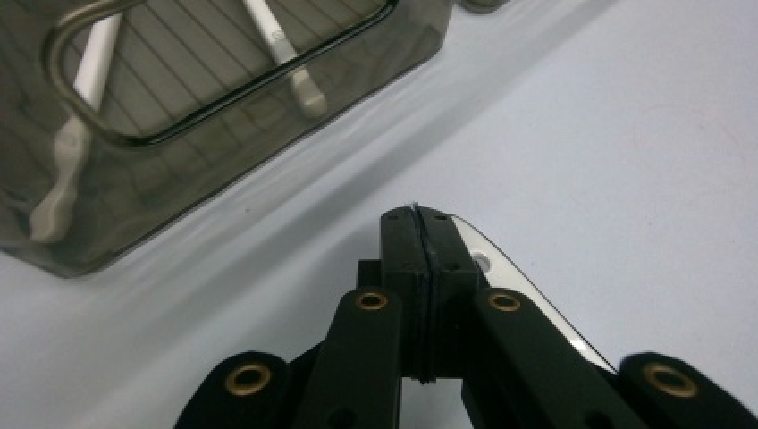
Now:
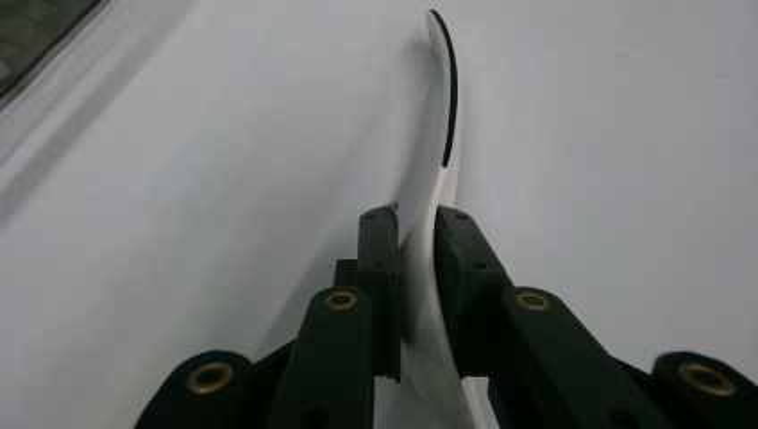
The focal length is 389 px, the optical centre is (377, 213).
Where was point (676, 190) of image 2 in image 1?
out of view
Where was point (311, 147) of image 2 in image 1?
[630, 299]
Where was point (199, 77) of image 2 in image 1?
[504, 173]
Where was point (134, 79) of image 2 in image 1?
[435, 153]
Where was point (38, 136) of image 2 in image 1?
[328, 184]
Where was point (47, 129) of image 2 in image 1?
[338, 179]
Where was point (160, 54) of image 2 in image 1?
[464, 135]
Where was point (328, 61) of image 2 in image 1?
[650, 200]
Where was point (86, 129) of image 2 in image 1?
[378, 192]
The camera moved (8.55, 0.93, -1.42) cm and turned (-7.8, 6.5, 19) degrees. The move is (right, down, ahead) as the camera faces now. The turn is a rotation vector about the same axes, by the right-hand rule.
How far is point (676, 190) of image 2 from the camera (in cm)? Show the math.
Same point in image 1: out of view, so can't triangulate
Depth ~ 13.1 cm
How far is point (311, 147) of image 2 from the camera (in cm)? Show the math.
Same point in image 1: (630, 299)
Lens distortion: small
Corrected for the turn = (630, 299) rotated by (7.8, -6.5, -19) degrees = (575, 169)
Shift in x = 575 - 311 = 264 px
Pixels from centre = 575 - 377 = 198 px
Depth = (focal length * move right - pixels from centre * move ahead) / shift = (389 * 8.55 - 198 * (-1.42)) / 264 = (3325.95 - (-281.16)) / 264 = 3607.11 / 264 = 13.7 cm
